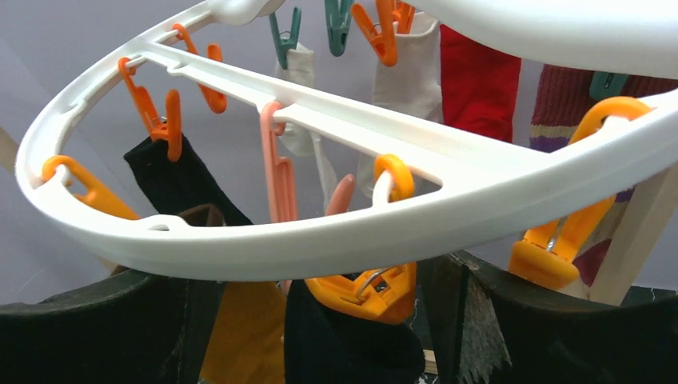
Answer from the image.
### what is distance of point (133, 276) to the camera
Give it in cm. A rough figure will do. Reply in plain English.
Point (133, 276) lies at roughly 9 centimeters from the camera.

### Point (481, 200) is less than 20 centimeters from camera, true?
yes

### If I drew a straight line from point (259, 246) to point (451, 307), how long would it be, in cm? A rough figure will do. Reply in plain English.
The straight-line distance between point (259, 246) and point (451, 307) is 6 centimeters.

### is point (599, 189) more distant from the lens than point (451, 307)
no

### For the log: distance between point (481, 200) and point (143, 334), in cm? A rough figure will do. Reply in plain English.
Between point (481, 200) and point (143, 334), the distance is 8 centimeters.

### Estimate the camera's range to point (462, 345). Give it in cm. A rough figure will do. Reply in plain English.
From the viewpoint of this photo, point (462, 345) is 9 centimeters away.

### What's the distance from my viewpoint to point (259, 246), in cm? A rough figure will do. Reply in plain English.
In camera coordinates, point (259, 246) has a depth of 8 centimeters.

### If I drew a straight line from point (133, 276) to point (599, 189), how long would it be, in cm? A rough figure will do. Reply in plain English.
The vector from point (133, 276) to point (599, 189) has a length of 11 centimeters.

